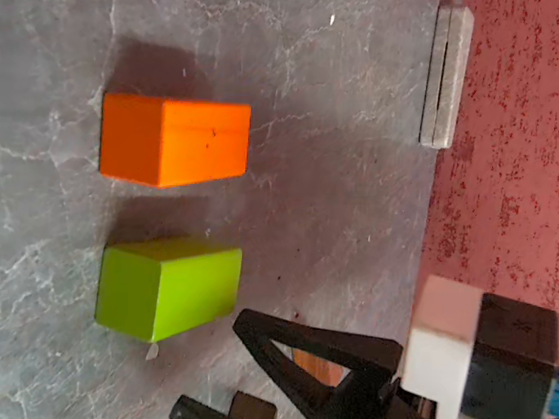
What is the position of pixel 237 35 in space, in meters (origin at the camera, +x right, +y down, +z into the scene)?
(-0.021, -0.084, 0.278)

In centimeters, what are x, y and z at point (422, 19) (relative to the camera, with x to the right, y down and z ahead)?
(16.0, -19.9, 59.9)

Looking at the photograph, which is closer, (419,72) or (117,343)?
(117,343)

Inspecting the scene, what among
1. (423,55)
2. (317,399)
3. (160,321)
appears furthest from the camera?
(423,55)

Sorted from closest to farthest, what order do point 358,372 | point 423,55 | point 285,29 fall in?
point 358,372 → point 285,29 → point 423,55

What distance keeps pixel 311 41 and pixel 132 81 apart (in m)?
0.169

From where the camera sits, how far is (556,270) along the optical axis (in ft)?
2.505

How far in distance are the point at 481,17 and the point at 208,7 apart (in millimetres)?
674

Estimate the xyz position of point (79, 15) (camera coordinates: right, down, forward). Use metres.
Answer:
(-0.069, -0.063, 0.189)

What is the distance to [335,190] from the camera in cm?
44.6

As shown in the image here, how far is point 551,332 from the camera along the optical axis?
0.584 feet

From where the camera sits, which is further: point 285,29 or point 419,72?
point 419,72

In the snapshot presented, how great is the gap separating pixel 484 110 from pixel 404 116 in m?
0.271

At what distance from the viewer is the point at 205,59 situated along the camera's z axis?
25.7 cm

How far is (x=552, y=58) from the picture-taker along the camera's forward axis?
0.763m

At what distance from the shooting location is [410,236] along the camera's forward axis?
2.339 feet

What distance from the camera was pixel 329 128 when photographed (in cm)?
41.0

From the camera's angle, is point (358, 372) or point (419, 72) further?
point (419, 72)

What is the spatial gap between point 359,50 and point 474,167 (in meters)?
0.438

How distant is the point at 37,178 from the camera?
0.187 m

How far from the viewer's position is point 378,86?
49.8 cm

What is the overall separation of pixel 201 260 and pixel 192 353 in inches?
3.22

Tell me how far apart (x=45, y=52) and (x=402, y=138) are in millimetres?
474
